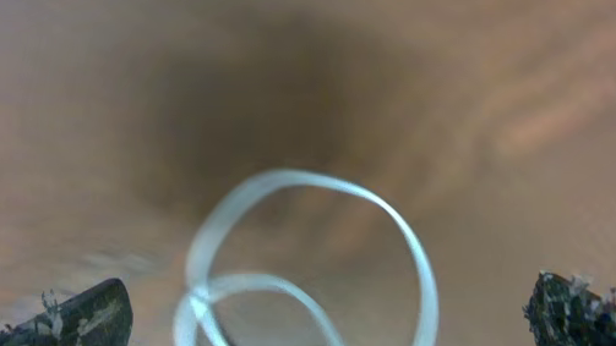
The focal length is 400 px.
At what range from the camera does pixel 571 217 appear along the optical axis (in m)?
0.217

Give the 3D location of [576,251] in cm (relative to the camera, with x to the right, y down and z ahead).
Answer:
(14.9, 4.4, 21.3)

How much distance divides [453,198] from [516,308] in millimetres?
66

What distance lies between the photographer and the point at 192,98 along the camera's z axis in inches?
8.42

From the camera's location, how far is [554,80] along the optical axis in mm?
235

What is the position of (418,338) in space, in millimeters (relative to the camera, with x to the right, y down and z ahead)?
(56, 84, 197)

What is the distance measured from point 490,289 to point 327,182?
10.3cm

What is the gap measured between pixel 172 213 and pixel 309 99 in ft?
0.306

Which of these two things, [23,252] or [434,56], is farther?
[434,56]

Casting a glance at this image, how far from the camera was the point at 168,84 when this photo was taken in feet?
0.703

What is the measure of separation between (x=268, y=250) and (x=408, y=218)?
0.247 feet

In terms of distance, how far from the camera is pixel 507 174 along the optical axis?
0.720 ft

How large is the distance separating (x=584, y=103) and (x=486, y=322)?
14.5 centimetres

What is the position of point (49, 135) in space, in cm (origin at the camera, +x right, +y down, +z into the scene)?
(-13.0, -1.9, 20.4)

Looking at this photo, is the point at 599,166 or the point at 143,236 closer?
the point at 143,236

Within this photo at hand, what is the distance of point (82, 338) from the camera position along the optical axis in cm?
7.8

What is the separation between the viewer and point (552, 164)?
22.3cm

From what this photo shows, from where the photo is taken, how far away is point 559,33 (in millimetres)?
242

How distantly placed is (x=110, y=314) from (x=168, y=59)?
0.535 ft

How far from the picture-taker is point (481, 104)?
22.7 cm

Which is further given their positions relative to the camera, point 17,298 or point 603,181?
point 603,181
